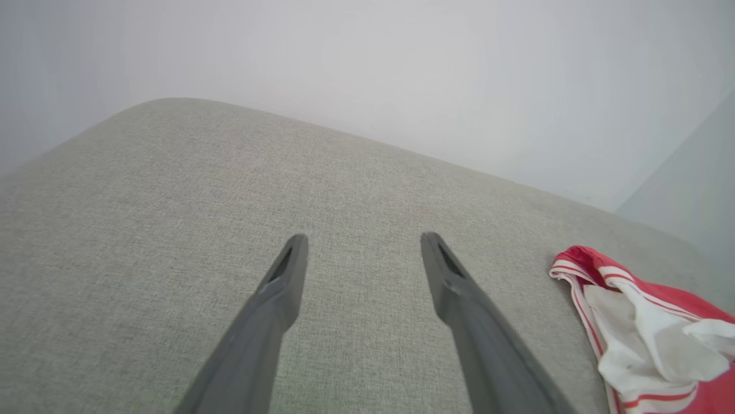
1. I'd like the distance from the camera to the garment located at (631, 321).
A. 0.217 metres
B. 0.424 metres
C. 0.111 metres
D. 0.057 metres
A
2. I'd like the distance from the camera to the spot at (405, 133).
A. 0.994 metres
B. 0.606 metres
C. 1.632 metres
B
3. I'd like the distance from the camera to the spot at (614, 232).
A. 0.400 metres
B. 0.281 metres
A
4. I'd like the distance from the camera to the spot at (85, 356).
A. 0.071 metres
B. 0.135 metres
B
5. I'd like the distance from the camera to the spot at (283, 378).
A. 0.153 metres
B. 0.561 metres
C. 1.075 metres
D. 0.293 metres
A
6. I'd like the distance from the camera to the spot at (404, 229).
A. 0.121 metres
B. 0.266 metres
B
